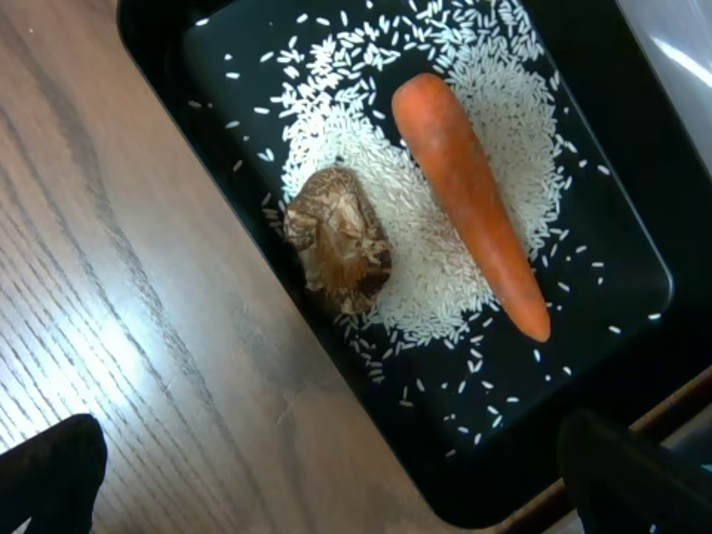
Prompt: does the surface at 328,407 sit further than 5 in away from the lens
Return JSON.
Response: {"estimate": true}

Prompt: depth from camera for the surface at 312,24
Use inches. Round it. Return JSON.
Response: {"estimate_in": 9}

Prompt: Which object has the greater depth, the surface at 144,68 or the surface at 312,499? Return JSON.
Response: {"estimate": "surface at 312,499"}

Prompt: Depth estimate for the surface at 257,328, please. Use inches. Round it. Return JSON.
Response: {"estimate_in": 9}

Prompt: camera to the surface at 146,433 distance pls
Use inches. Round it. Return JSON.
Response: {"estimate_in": 9}

